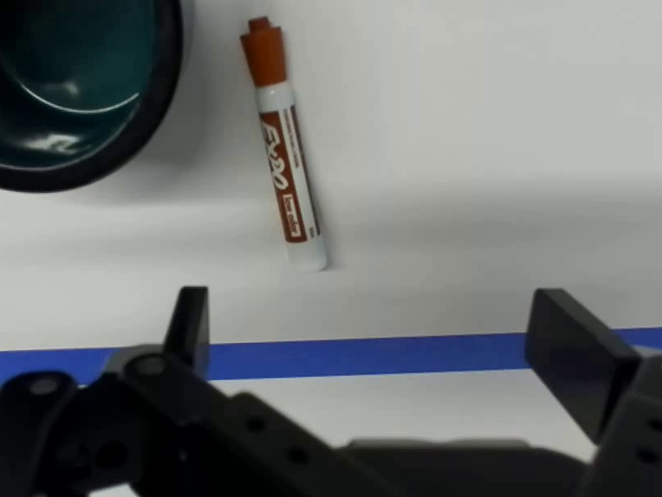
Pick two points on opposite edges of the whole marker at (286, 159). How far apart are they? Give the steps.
Physical size ≈ 12.3 cm
Endpoints: (257, 18), (309, 270)
Size in the image = √((309 - 257)² + (270 - 18)²) = 257 px
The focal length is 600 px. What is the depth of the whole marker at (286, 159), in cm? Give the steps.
Depth = focal length × physical size / size in the image = 600 × 12.3 / 257 = 28.7 cm
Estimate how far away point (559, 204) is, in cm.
30.4
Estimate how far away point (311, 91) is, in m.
0.28
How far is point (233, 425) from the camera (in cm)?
9.1
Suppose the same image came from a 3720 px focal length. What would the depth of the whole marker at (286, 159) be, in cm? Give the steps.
Depth = focal length × physical size / size in the image = 3720 × 12.3 / 257 = 178.0 cm
